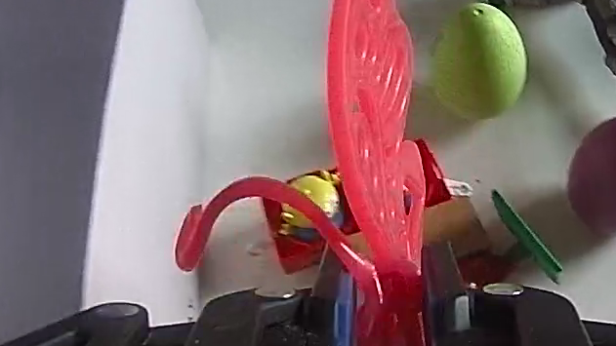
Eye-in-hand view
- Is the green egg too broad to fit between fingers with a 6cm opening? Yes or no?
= No.
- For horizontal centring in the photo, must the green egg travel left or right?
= left
